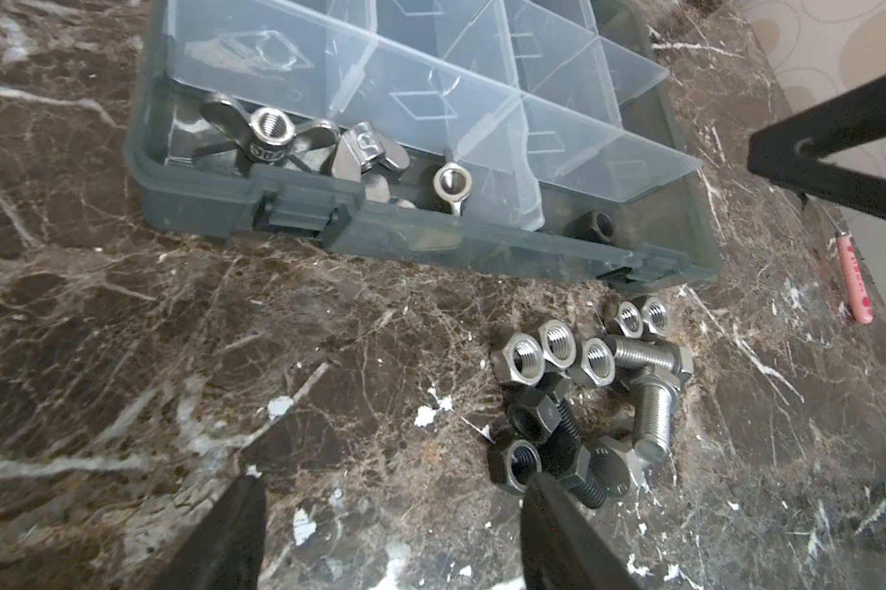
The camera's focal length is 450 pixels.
Q: Straight-line distance, gripper fingertips to the black nut at x=523, y=460?
A: 8.1 centimeters
B: 5.1 centimeters
C: 13.1 centimeters
A: C
Q: How far do the fingertips need to slide left or right to match up with the black screw at x=567, y=456?
A: right: 8.0 centimeters
B: left: 8.0 centimeters
A: A
